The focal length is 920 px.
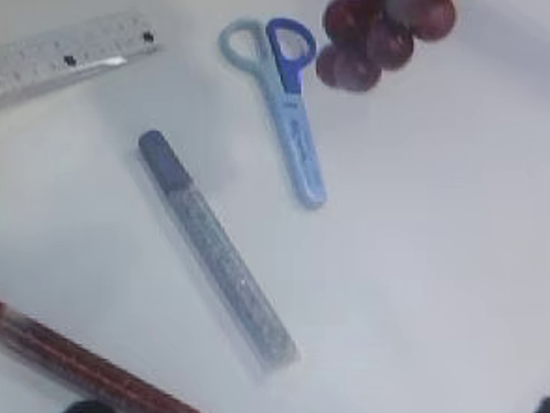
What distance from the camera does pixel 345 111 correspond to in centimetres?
50.3

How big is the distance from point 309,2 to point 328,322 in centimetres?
21.1

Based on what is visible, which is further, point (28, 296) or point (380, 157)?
point (380, 157)

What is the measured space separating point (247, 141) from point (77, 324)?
0.136 metres

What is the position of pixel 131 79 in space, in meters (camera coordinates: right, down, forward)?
(-0.073, -0.065, 0.472)

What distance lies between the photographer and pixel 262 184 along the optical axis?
0.459m

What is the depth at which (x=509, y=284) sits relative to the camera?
46.9cm

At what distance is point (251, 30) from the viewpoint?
515mm

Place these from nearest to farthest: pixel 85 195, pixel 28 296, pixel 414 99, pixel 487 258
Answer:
pixel 28 296
pixel 85 195
pixel 487 258
pixel 414 99

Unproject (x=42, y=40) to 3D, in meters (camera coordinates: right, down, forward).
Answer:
(-0.115, -0.082, 0.463)

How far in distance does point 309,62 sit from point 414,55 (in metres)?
0.073

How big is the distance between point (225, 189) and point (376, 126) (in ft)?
0.338

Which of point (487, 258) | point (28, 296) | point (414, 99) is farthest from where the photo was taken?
point (414, 99)

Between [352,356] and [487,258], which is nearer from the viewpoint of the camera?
[352,356]

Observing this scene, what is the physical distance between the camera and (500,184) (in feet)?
1.661

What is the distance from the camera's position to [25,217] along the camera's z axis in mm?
410

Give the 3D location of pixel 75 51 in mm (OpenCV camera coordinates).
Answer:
(-99, -78, 467)

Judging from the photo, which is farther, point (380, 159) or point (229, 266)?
point (380, 159)

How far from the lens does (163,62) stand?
485 mm

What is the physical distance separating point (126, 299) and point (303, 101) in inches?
5.97

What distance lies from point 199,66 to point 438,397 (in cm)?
21.1

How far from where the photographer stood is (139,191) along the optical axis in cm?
43.6

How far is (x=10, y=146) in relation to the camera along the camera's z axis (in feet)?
1.407
